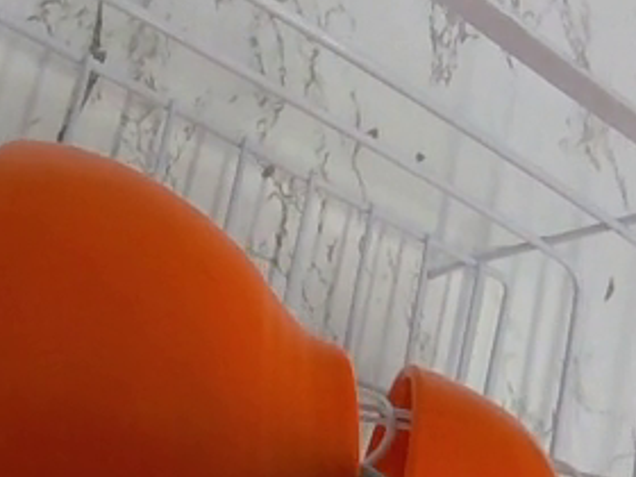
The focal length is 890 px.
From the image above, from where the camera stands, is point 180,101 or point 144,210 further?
point 180,101

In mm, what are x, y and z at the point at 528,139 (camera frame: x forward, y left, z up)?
(431, -93, 43)

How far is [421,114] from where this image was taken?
0.386 metres

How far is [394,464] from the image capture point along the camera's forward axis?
22.5 centimetres

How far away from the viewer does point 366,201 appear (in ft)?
1.184

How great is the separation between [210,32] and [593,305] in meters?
0.242

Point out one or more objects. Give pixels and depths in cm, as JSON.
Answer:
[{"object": "red-orange bowl", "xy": [107, 337], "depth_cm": 10.7}]

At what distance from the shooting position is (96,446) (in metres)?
0.101

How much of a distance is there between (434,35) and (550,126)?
0.082m

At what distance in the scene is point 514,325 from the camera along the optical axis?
414 mm

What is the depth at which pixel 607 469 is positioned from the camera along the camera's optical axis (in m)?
0.452

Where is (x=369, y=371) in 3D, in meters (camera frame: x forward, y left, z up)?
(0.352, -0.020, -0.052)

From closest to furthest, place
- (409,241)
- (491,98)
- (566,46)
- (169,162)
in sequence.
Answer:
(169,162), (409,241), (491,98), (566,46)

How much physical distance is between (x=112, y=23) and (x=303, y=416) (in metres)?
0.205

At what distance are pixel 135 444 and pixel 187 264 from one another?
0.095 feet

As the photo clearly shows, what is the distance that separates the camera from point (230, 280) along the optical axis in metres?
0.127

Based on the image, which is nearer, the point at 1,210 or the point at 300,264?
the point at 1,210

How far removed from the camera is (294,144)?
33.9cm
